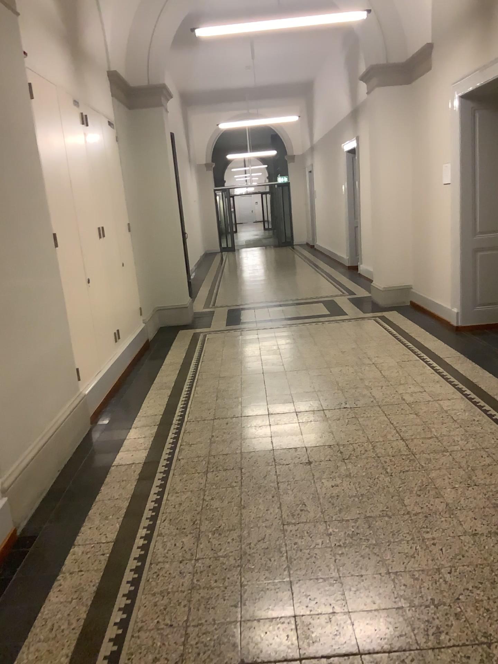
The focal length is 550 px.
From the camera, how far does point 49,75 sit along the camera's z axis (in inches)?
160

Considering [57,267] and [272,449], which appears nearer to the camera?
[272,449]

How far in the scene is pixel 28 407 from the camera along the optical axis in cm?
309

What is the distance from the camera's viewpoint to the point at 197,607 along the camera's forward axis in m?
2.13

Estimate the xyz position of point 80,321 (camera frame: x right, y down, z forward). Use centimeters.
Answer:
(-129, -2, 423)

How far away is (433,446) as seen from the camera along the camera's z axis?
3242 mm

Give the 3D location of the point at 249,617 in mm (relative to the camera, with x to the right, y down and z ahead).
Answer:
(4, 1089, 2051)

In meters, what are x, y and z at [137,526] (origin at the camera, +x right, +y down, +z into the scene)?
(-0.54, 0.99, 2.70)

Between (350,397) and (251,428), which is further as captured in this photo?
(350,397)

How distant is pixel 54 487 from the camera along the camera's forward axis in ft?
10.5

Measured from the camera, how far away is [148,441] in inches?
145

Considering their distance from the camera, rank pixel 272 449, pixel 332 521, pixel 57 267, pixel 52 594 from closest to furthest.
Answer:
pixel 52 594 → pixel 332 521 → pixel 272 449 → pixel 57 267

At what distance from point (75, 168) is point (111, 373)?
1.78m

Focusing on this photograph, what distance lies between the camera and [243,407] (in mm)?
4156

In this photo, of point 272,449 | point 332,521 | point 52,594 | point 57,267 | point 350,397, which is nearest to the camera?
point 52,594

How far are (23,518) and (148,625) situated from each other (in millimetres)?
1015

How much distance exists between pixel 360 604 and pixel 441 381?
2.58 meters

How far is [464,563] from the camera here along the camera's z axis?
7.31ft

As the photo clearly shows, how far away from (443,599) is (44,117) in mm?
3799

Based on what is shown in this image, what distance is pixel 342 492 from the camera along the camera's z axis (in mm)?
2836

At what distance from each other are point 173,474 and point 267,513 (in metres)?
0.71

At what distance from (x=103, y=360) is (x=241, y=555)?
291 cm
